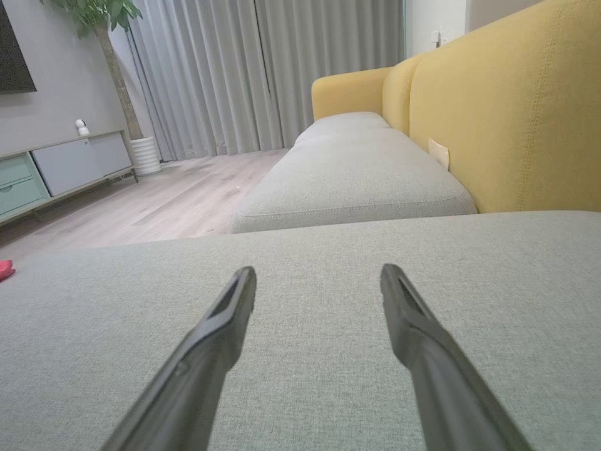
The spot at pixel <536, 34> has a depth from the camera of 19 in.
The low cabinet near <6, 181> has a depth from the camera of 76 in.
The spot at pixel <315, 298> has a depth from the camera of 11 in.
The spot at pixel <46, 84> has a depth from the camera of 104 in.
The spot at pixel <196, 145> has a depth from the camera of 160 in.
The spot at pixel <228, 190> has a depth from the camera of 91 in.
